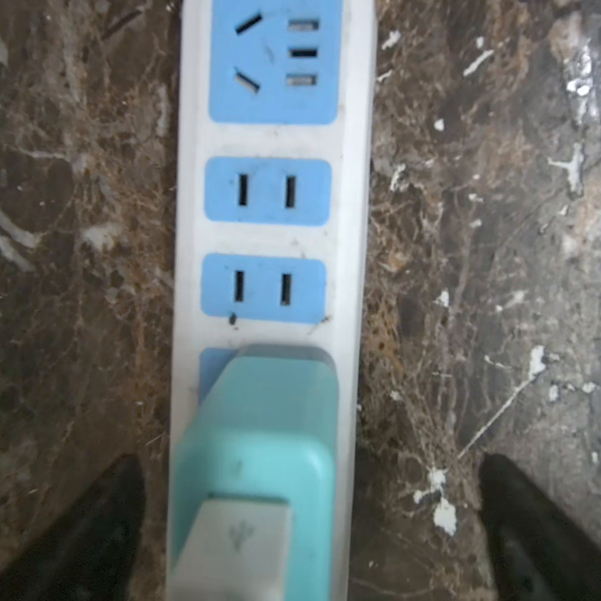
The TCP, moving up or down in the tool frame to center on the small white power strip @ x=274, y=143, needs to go 7 centimeters up.
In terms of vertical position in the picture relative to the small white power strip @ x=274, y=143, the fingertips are further down.
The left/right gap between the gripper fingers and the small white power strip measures 1 centimeter left.
